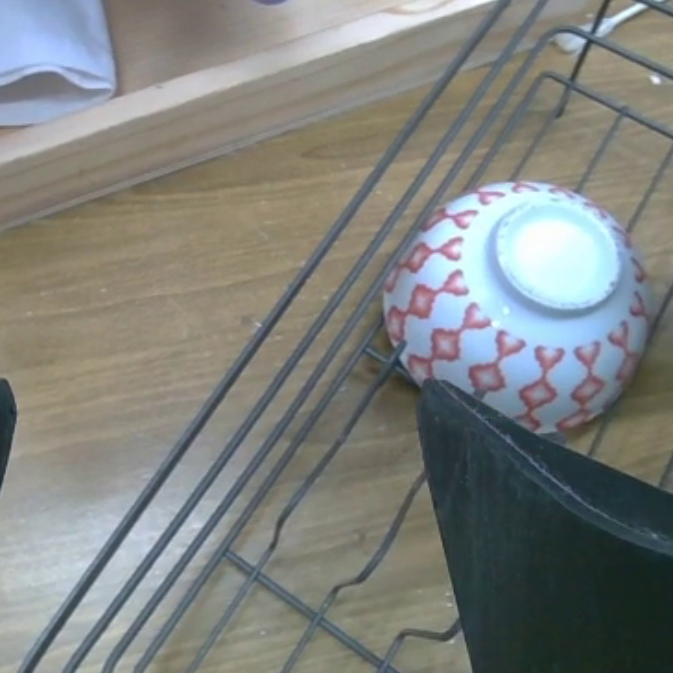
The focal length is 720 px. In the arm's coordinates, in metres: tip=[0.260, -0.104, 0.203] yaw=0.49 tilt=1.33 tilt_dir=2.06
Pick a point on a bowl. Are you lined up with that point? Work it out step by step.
Bowl: pixel (517, 299)
Spot straight below the gripper: (234, 536)
Gap right in the image ~ 0.111 m
Gap up in the image ~ 0.076 m
Image right, in the arm's axes = (cos(yaw), sin(yaw)) = (cos(0.49), sin(0.49)) = (0.882, 0.471)
Image up, in the arm's axes = (-sin(yaw), cos(yaw)) = (-0.471, 0.882)
Move = gap right * image right + gap up * image up = 0.111 * (0.882, 0.471) + 0.076 * (-0.471, 0.882) = (0.062, 0.119) m
Goal = tip + move = (0.260, -0.104) + (0.062, 0.119) = (0.322, 0.015) m
Length of the move = sqrt(0.062**2 + 0.119**2) = 0.134 m
Lined up (within 0.02 m)? 0.134 >= 0.02, so no
